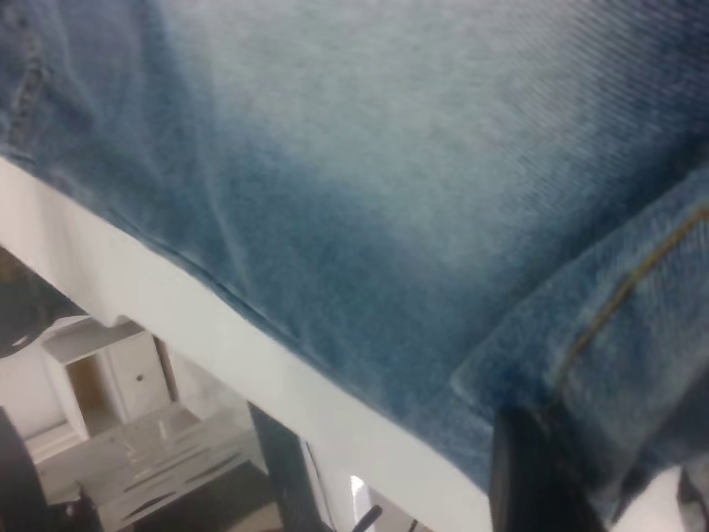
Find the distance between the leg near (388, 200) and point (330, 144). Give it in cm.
I'd say 2.6 cm.

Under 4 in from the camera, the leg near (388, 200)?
no

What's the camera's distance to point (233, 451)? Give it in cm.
152.9 cm, roughly.

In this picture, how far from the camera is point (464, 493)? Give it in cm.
Maybe 19.2 cm.

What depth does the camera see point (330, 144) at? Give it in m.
Point (330, 144) sits about 0.177 m away.

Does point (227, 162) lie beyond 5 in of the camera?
yes

